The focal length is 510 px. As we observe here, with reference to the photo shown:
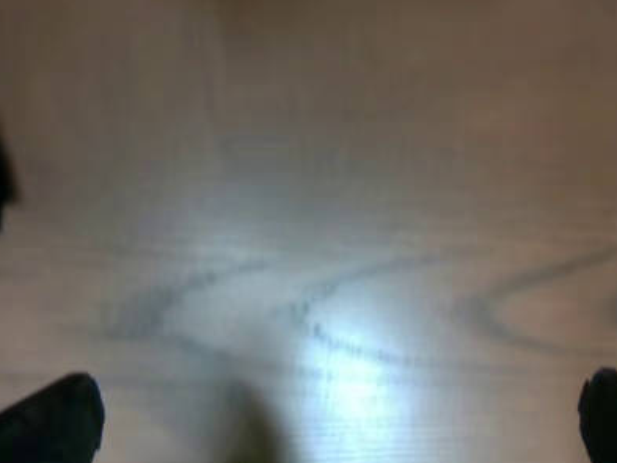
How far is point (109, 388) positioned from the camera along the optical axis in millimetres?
315

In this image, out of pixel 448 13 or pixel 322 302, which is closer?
pixel 448 13

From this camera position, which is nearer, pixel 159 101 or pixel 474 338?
pixel 159 101

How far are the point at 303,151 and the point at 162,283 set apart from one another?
0.11 m

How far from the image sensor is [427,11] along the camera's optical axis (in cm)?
27.5

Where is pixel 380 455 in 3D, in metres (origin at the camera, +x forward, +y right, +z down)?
(0.335, 0.048, 0.147)

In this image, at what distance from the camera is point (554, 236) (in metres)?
0.31

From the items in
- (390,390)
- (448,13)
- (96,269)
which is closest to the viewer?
(448,13)

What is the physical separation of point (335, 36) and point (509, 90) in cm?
10.6

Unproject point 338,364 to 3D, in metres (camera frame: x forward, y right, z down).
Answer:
(0.320, 0.019, 0.083)

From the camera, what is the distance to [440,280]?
311 mm

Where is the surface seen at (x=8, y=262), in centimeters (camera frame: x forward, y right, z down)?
(29.5, -16.7, 1.7)

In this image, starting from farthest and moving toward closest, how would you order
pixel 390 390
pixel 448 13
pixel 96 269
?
pixel 390 390, pixel 96 269, pixel 448 13

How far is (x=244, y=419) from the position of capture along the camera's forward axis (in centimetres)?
32.4

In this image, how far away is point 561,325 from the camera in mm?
322

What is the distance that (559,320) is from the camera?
32.1 cm

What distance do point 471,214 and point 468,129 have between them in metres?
0.05

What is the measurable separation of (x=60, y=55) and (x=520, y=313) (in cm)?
30.5

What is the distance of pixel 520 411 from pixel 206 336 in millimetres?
212

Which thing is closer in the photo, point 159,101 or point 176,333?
point 159,101

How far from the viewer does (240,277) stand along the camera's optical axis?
0.998ft

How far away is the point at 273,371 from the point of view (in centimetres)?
31.9

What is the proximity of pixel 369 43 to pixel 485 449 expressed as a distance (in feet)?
0.89
